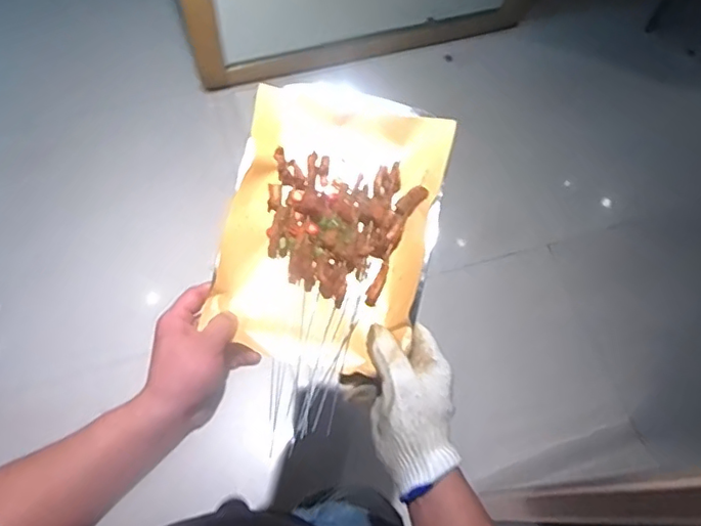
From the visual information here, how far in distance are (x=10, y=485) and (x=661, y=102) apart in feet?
6.568

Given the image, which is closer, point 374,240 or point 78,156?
point 374,240

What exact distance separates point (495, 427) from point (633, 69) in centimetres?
125.3

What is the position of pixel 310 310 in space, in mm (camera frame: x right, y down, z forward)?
(-37, 44, 556)

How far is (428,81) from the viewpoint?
200.7 centimetres

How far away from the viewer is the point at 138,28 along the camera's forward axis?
2101mm

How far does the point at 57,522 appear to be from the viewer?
1.468ft

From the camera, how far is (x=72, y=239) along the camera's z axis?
6.549ft

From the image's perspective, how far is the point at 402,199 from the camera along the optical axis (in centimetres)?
57.1

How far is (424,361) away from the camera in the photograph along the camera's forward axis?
52.4 cm

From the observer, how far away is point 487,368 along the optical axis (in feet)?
5.604

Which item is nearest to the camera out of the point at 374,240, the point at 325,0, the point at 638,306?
the point at 374,240

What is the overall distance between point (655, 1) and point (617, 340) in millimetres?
1350

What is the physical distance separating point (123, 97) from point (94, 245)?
53.9cm

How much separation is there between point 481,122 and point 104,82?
1.325 meters

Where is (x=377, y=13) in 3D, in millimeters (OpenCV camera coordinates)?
(101, -959, 2322)

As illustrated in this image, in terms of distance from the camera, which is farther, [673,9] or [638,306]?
[673,9]

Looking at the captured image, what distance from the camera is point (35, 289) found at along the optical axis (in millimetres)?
1911

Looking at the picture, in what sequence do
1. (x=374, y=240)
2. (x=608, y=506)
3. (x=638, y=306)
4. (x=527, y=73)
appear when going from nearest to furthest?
(x=374, y=240) < (x=608, y=506) < (x=638, y=306) < (x=527, y=73)

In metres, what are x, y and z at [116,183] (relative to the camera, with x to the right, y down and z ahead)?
(-0.823, -0.278, 2.074)

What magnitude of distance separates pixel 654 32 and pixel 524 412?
1490 millimetres

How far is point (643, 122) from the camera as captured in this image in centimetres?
184.9

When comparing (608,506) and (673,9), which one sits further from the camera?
(673,9)
